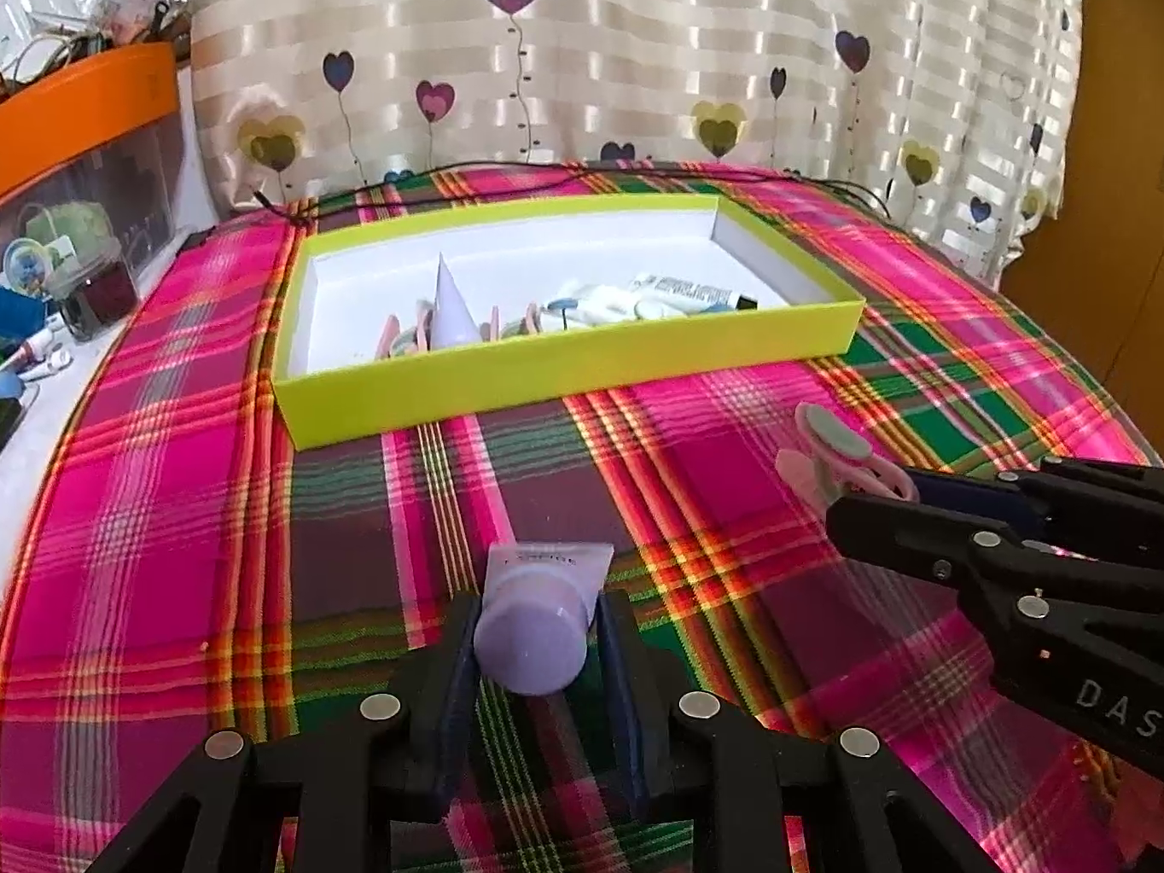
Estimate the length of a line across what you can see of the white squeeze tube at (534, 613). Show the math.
True size ~ 2.1 cm
Edges: (483, 604), (589, 623)
Size in pixels = sqrt((589 - 483)**2 + (623 - 604)**2) = 108 px
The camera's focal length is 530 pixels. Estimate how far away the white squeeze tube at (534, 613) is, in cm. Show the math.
Depth = focal length * true size / size in pixels = 530 * 2.1 / 108 = 10.3 cm
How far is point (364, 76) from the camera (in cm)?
40.2
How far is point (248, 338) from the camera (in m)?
0.257
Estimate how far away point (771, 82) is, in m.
0.484
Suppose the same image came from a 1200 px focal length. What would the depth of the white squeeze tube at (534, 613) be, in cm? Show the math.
Depth = focal length * true size / size in pixels = 1200 * 2.1 / 108 = 23.3 cm
